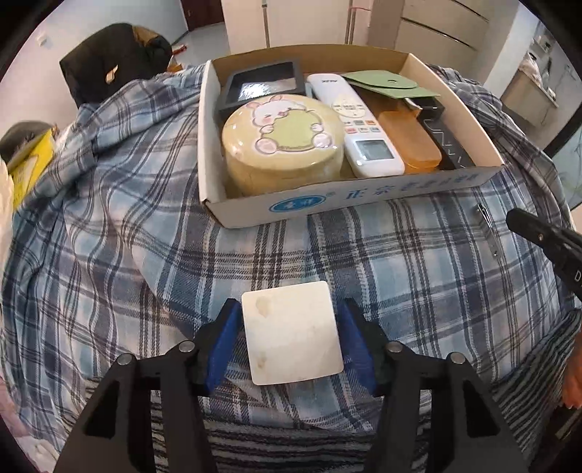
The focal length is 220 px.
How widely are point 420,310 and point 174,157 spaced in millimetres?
220

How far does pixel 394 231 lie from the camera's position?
5.47 inches

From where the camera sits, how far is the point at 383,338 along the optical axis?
0.080 m

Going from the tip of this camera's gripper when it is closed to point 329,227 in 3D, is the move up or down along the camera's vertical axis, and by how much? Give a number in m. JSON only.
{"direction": "up", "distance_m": 0.046}

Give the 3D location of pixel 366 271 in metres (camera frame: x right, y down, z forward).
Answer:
(0.046, 0.015, 0.129)

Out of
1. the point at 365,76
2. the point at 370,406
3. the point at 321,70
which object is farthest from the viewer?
the point at 321,70

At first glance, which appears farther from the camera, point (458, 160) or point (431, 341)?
point (458, 160)

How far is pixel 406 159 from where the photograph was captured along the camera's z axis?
0.140 metres

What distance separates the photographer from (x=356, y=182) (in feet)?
0.355

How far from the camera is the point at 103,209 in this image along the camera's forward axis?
149mm

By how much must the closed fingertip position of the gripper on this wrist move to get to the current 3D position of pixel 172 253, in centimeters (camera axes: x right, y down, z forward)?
(-7.7, -3.0, 0.0)

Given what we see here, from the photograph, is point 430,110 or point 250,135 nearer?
point 250,135

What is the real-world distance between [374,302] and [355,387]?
5.2cm

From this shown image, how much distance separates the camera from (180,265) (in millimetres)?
129

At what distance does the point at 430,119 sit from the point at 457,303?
16.4 cm

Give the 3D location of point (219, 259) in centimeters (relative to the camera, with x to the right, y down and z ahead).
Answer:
(-4.4, 0.9, 13.2)

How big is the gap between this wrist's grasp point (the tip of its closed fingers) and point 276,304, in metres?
0.027

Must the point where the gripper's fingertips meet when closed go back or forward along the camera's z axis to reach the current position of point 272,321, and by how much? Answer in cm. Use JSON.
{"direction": "back", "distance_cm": 2.8}

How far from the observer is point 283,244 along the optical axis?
133 mm

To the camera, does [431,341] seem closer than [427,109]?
Yes

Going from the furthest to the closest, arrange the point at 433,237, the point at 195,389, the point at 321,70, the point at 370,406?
the point at 321,70 > the point at 433,237 > the point at 370,406 > the point at 195,389

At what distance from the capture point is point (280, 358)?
0.097m

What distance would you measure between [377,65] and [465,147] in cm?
14.1

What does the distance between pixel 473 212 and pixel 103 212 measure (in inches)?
12.93

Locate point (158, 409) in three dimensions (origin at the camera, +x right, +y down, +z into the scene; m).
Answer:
(-0.085, 0.105, 0.095)

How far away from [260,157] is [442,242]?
13.6cm

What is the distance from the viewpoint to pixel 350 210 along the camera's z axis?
141 millimetres
